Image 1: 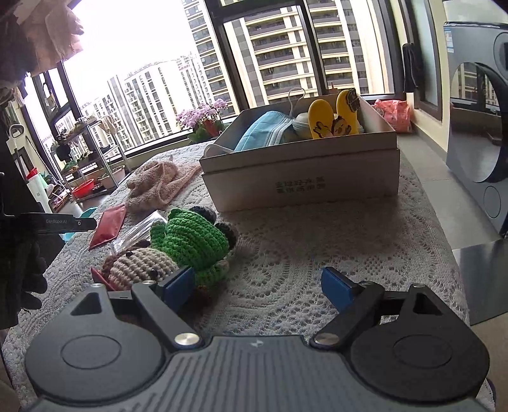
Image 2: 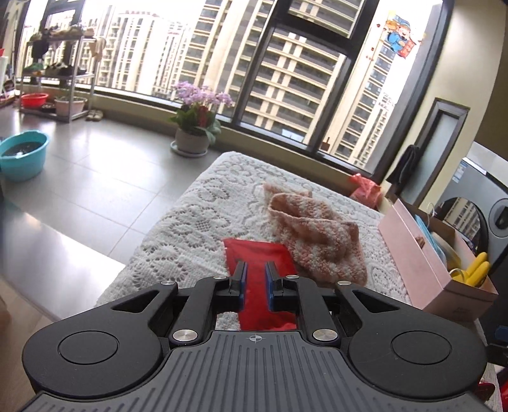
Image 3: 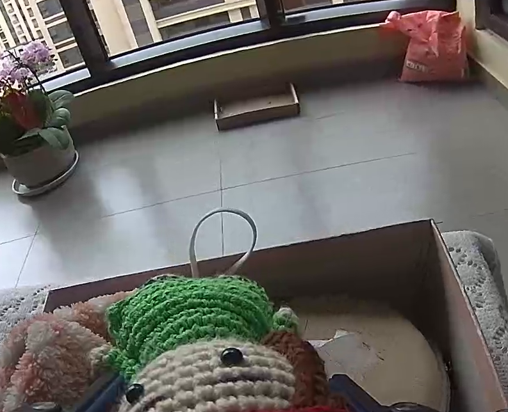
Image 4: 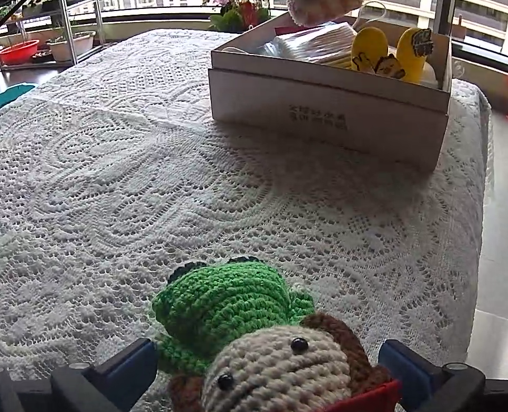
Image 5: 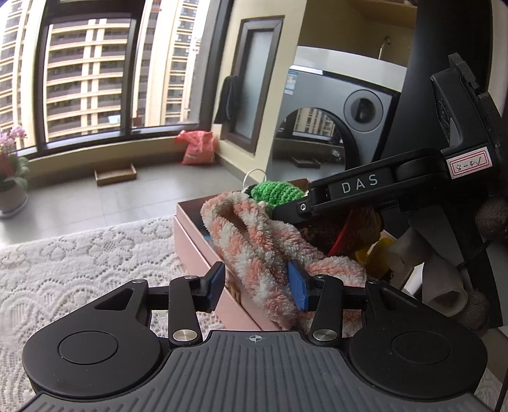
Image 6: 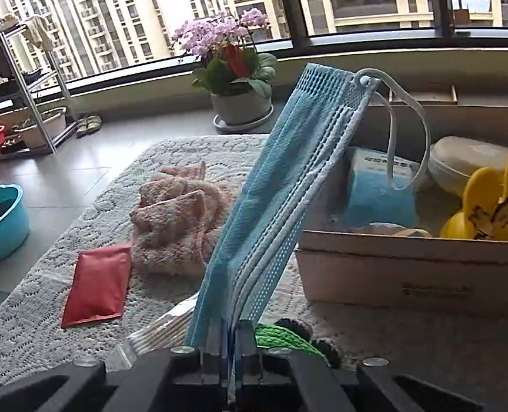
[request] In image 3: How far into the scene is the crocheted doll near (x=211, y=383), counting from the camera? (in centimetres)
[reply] Its depth is about 10.8cm.
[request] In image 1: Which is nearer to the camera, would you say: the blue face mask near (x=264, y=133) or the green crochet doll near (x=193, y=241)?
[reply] That would be the green crochet doll.
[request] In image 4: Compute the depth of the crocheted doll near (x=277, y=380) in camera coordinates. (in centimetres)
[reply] 9.7cm, roughly.
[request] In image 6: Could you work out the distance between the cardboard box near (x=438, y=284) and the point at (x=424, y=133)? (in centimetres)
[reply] About 17.0cm.
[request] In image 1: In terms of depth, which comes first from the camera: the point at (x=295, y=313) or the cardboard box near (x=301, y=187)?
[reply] The nearer one is the point at (x=295, y=313).
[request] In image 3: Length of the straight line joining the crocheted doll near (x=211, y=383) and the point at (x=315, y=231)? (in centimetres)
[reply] ~103.4cm
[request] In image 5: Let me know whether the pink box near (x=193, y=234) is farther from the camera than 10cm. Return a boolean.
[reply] True
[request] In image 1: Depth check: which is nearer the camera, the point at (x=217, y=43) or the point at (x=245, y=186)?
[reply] It's the point at (x=245, y=186).
